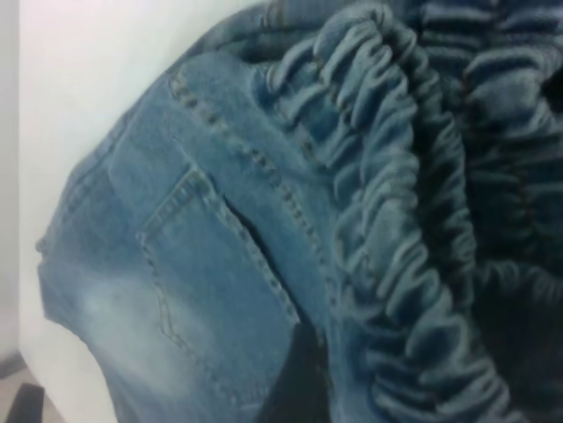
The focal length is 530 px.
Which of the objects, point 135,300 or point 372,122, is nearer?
point 372,122

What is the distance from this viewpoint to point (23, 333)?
0.812 m

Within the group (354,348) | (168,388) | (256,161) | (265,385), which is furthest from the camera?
(168,388)

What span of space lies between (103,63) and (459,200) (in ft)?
0.771

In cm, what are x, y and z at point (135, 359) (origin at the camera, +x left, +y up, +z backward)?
(10.3, -10.5, -39.4)

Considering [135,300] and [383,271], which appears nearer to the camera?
[383,271]

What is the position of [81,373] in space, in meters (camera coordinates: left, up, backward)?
(0.240, -0.194, -0.666)

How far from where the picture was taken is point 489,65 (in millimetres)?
128

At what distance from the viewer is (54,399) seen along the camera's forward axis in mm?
877

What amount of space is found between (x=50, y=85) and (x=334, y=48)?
0.926ft

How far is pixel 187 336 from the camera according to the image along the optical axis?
0.327 metres

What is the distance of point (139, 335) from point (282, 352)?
148mm

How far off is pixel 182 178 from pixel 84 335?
24.8 centimetres

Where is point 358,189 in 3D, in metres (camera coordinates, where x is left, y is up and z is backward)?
(-0.020, 0.006, -0.130)

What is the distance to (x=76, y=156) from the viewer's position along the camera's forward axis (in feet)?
1.232

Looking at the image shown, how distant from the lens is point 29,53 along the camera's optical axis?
0.355m

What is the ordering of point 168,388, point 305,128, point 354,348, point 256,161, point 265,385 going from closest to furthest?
1. point 354,348
2. point 305,128
3. point 256,161
4. point 265,385
5. point 168,388

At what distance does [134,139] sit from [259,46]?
0.320 feet

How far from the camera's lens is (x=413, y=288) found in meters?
0.105

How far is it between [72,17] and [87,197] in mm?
107

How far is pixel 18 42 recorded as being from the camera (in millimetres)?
359

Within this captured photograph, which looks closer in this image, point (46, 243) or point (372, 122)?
point (372, 122)

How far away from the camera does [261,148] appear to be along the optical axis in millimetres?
192
